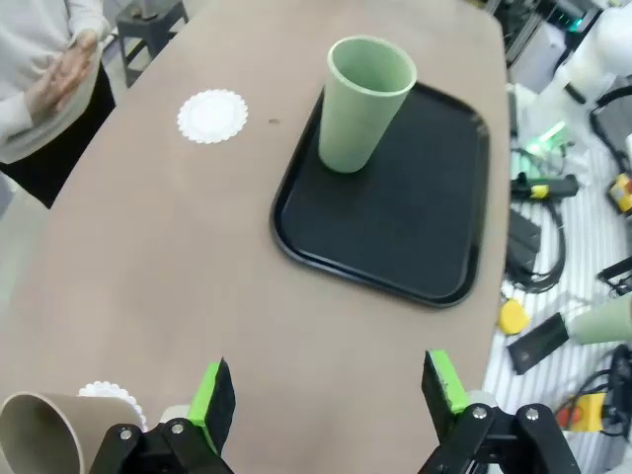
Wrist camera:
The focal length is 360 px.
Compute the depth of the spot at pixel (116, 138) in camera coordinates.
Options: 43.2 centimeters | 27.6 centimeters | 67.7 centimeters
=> 43.2 centimeters
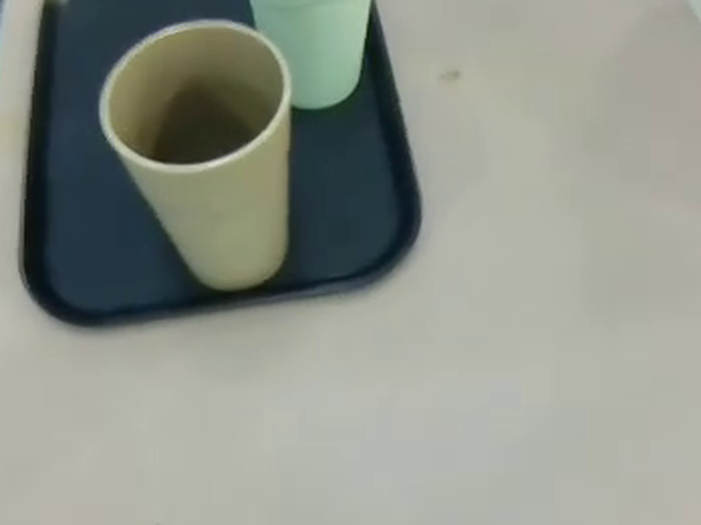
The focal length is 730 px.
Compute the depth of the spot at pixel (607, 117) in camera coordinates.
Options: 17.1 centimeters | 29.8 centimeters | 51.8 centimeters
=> 51.8 centimeters
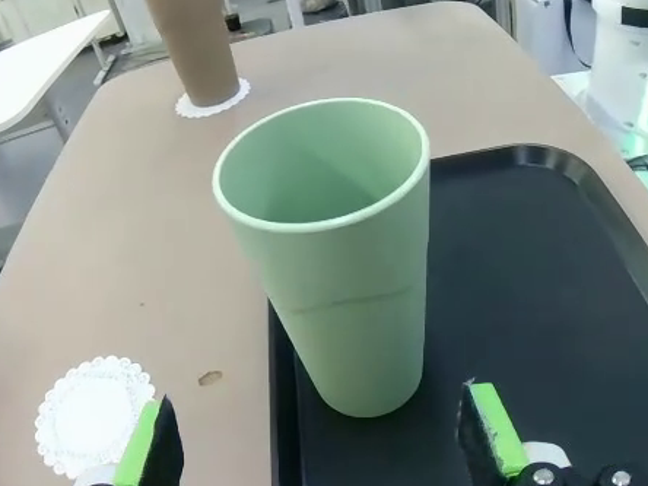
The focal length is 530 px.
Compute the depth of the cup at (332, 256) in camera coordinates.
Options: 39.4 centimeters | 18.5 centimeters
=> 18.5 centimeters
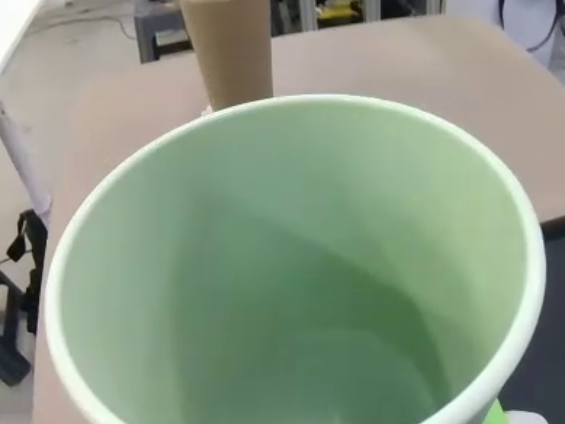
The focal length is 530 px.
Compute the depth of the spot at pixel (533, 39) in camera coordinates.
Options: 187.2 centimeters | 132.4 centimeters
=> 187.2 centimeters
